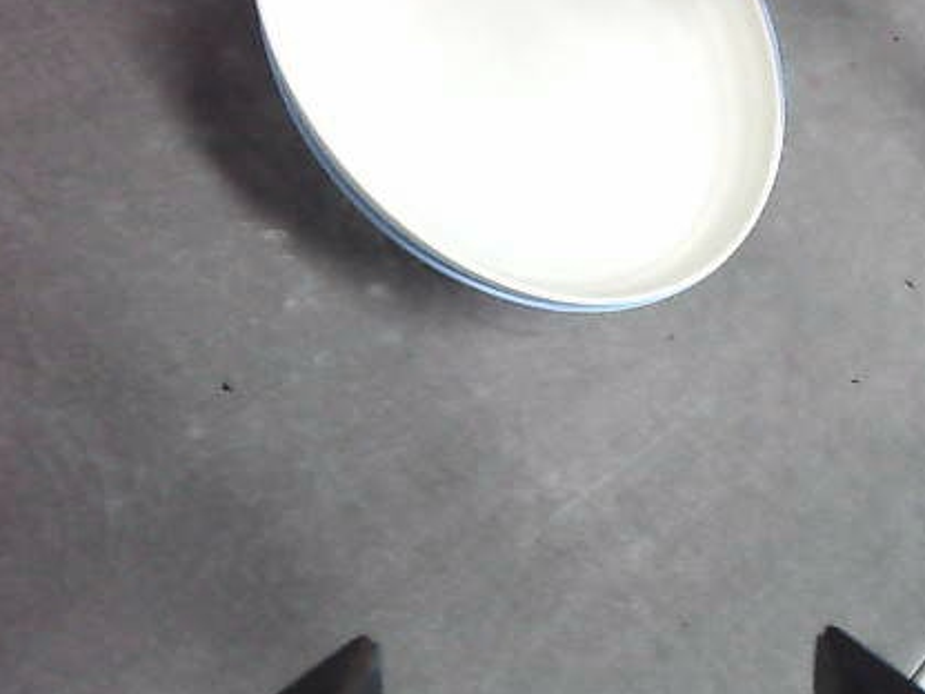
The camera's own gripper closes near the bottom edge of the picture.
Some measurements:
Seen from the camera, the blue plate near <403, 236> lies at a depth of 357 millimetres.
You point straight at the blue plate near <403, 236> after moving 71 millimetres left and 6 millimetres up.
The horizontal offset in the image from the tool tip to the white plate near <521, 85> is 34 millimetres left.
Only counting the approach direction, the white plate near <521, 85> is forward of the fingertip plane by 340 millimetres.
To face the white plate near <521, 85> head-on, the arm should shift in its camera frame up.
